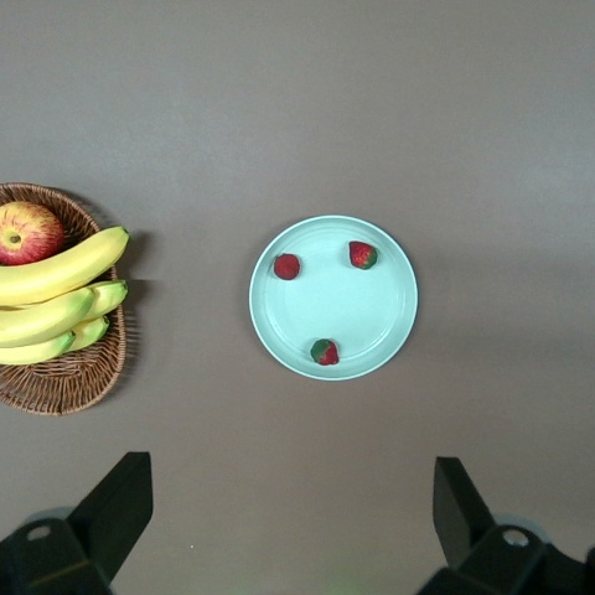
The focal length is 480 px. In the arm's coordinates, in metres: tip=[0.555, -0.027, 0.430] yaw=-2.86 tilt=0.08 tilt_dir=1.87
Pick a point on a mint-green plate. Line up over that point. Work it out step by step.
Mint-green plate: at (360, 309)
Spot straight below the gripper: (314, 296)
Error right in the picture ≈ 0.054 m
Error up in the picture ≈ -0.017 m
Picture right, in the arm's axes = (cos(yaw), sin(yaw)) = (cos(-2.86), sin(-2.86)) = (-0.961, -0.278)
Picture up, in the arm's axes = (-sin(yaw), cos(yaw)) = (0.278, -0.961)
Move = error right × picture right + error up × picture up = 0.054 × (-0.961, -0.278) + (-0.017) × (0.278, -0.961) = (-0.057, 0.001) m
Goal = tip + move = (0.555, -0.027) + (-0.057, 0.001) = (0.498, -0.026) m
Distance to move = √((-0.057)² + 0.001²) = 0.057 m
Lined up already (within 0.02 m)? 0.057 ≥ 0.02, so no
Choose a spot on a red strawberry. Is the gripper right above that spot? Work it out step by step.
Red strawberry: at (288, 265)
Spot straight below the gripper: (314, 296)
Error right in the picture ≈ -0.030 m
Error up in the picture ≈ 0.041 m
Picture right, in the arm's axes = (cos(yaw), sin(yaw)) = (cos(-2.86), sin(-2.86)) = (-0.961, -0.278)
Picture up, in the arm's axes = (-sin(yaw), cos(yaw)) = (0.278, -0.961)
Move = error right × picture right + error up × picture up = -0.030 × (-0.961, -0.278) + 0.041 × (0.278, -0.961) = (0.040, -0.031) m
Goal = tip + move = (0.555, -0.027) + (0.040, -0.031) = (0.595, -0.058) m
Distance to move = √(0.040² + (-0.031)²) = 0.051 m
Lined up (within 0.02 m)? 0.051 ≥ 0.02, so no
